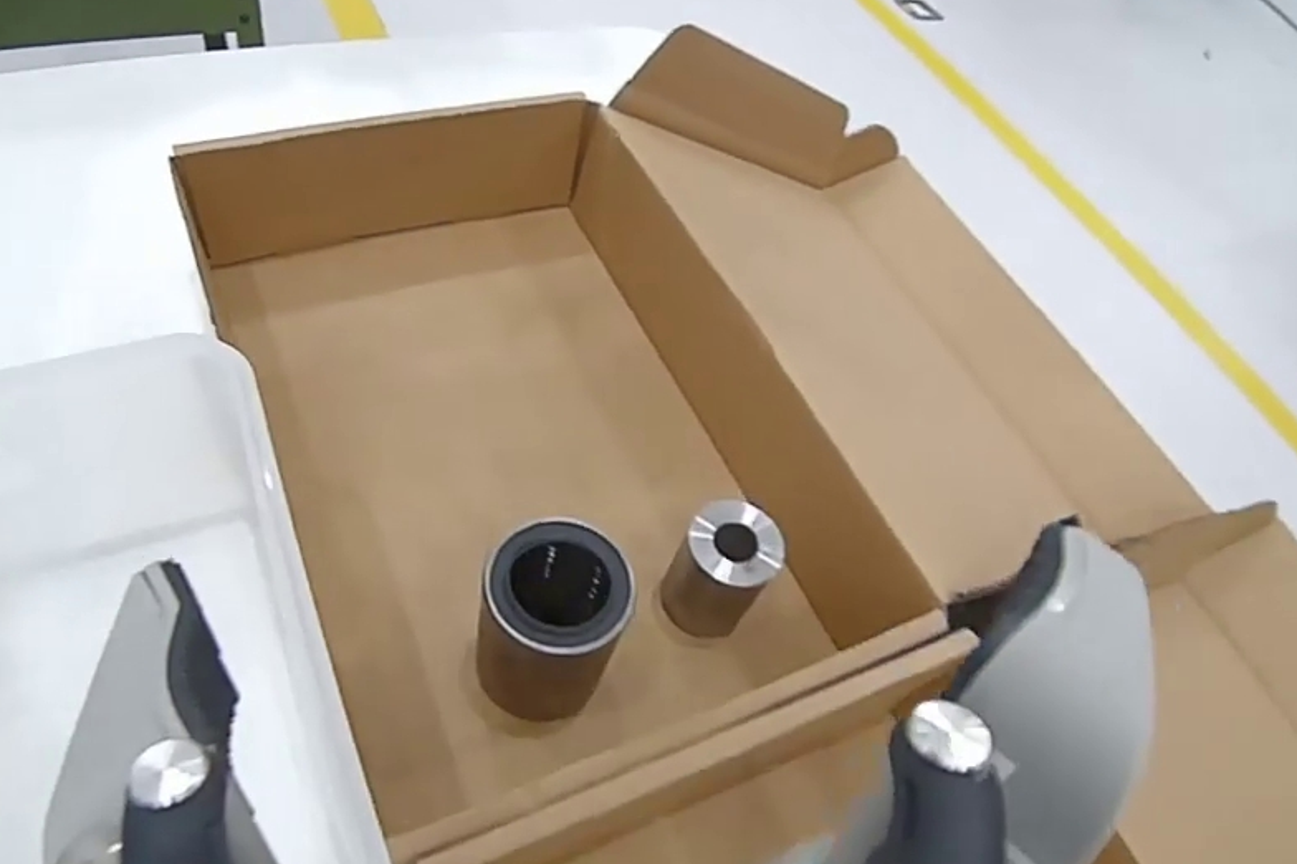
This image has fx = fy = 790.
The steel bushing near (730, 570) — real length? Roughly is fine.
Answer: 6 centimetres
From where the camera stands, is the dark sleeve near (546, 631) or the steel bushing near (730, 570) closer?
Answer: the dark sleeve
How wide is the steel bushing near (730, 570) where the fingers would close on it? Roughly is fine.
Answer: 4 centimetres
